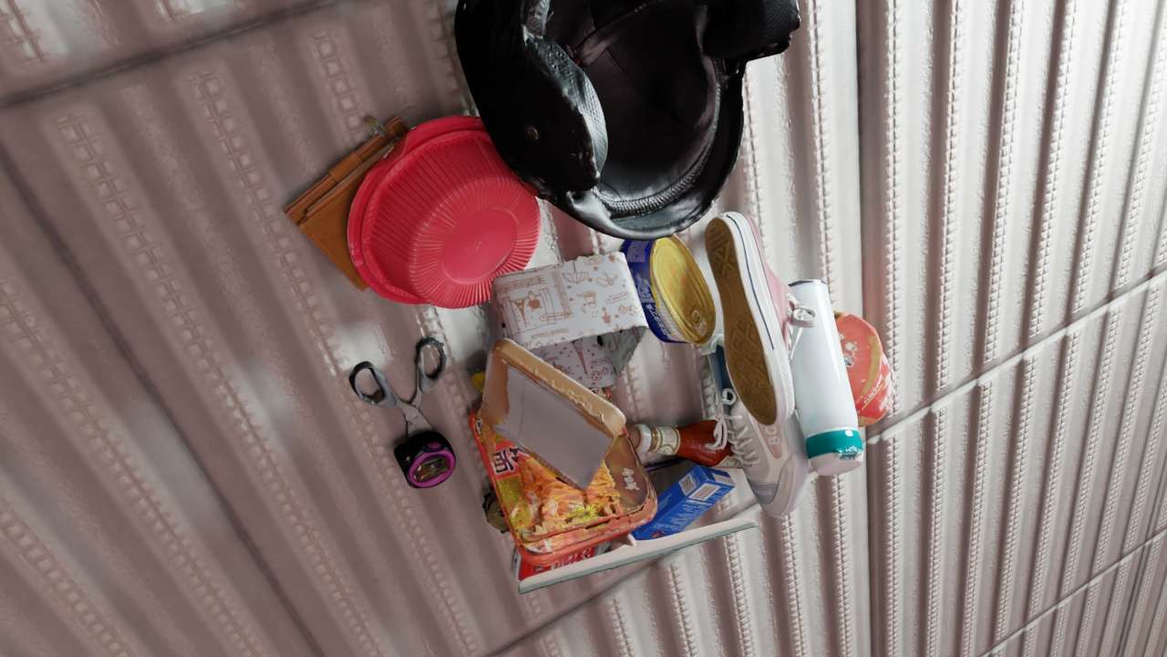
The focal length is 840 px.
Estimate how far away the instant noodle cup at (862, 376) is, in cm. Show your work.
Opposite edges: (845, 313), (872, 424)
Real span across the line of sight ~ 14.6 cm
Span in the image = sqrt((872 - 845)**2 + (424 - 313)**2) = 114 px
Depth = focal length * real span / span in the image = 840 * 14.6 / 114 = 107.6 cm
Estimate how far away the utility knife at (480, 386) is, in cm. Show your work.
Opposite edges: (479, 369), (566, 483)
Real span across the line of sight ~ 14.9 cm
Span in the image = sqrt((566 - 479)**2 + (483 - 369)**2) = 143 px
Depth = focal length * real span / span in the image = 840 * 14.9 / 143 = 87.5 cm
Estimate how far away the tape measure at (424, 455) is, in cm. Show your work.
Opposite edges: (413, 432), (439, 484)
Real span across the line of sight ~ 6.0 cm
Span in the image = sqrt((439 - 413)**2 + (484 - 432)**2) = 58 px
Depth = focal length * real span / span in the image = 840 * 6.0 / 58 = 86.9 cm
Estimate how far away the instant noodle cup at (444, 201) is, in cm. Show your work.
Opposite edges: (452, 115), (452, 309)
Real span across the line of sight ~ 17.2 cm
Span in the image = 309 - 115 = 194 px
Depth = focal length * real span / span in the image = 840 * 17.2 / 194 = 74.5 cm
